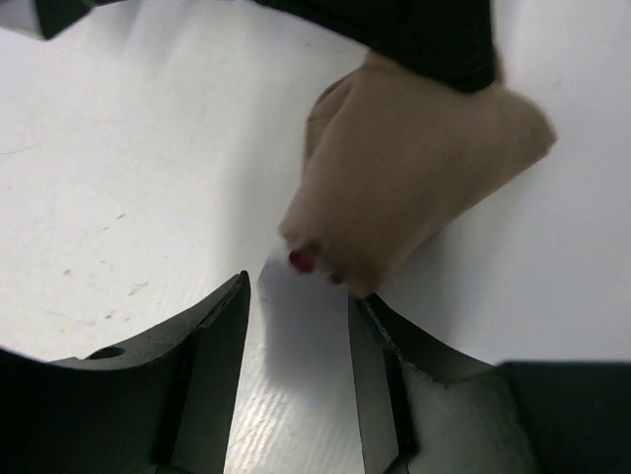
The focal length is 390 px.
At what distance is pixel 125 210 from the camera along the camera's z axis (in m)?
0.179

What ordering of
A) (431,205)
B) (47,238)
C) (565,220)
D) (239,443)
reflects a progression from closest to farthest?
(431,205), (565,220), (239,443), (47,238)

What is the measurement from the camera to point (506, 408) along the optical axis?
3.5 centimetres

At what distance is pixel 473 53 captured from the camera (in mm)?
113

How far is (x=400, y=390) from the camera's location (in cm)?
6.2

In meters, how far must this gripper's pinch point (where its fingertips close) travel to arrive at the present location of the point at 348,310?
0.022

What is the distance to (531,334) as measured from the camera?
0.456 ft

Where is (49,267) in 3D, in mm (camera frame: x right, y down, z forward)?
(-130, 14, 187)

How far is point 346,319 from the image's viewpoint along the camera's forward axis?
0.154m

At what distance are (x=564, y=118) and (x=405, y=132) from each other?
0.074 meters

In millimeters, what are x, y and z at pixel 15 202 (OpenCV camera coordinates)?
(-152, -19, 194)

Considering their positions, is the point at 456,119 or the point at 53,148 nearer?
the point at 456,119

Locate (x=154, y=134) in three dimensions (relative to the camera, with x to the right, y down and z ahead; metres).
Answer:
(-0.074, -0.048, 0.178)

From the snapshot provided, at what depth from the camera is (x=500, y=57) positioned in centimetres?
14.3

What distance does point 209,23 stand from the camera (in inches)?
6.86

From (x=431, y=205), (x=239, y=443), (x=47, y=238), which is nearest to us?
(x=431, y=205)

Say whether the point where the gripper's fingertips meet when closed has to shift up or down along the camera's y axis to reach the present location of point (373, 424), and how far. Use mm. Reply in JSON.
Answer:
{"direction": "down", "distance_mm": 24}

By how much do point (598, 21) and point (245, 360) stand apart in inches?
7.37

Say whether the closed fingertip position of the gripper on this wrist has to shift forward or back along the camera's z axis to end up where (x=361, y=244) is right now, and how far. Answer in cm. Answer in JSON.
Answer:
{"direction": "back", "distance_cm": 4.2}

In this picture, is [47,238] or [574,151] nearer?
[574,151]

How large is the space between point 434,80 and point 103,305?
0.169 metres

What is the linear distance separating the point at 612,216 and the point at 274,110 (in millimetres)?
135

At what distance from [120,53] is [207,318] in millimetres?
154

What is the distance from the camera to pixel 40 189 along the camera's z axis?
0.191 metres

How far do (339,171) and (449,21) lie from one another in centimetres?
5.1

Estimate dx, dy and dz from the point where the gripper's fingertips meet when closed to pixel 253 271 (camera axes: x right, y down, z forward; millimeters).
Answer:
(-20, -4, 14)

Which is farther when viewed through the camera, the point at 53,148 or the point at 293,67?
the point at 53,148
